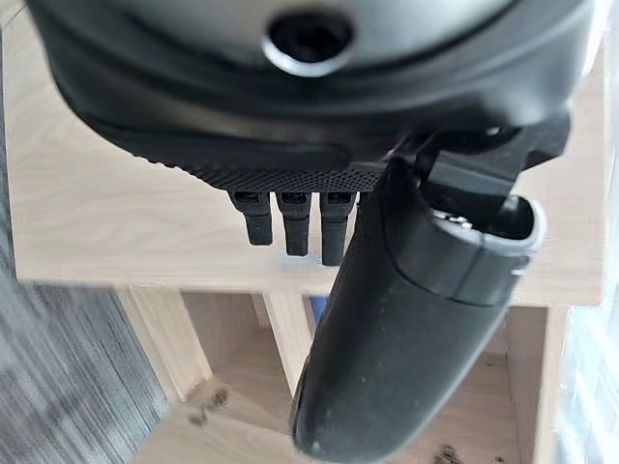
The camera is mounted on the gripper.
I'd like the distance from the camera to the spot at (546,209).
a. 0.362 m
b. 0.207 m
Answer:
b
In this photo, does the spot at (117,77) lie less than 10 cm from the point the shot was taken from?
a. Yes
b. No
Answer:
a
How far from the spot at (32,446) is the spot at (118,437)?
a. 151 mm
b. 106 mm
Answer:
a
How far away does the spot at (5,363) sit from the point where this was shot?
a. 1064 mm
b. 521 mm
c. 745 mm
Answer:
b
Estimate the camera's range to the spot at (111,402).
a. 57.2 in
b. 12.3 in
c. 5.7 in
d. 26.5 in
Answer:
d
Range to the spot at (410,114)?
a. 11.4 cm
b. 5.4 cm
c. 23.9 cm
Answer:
b
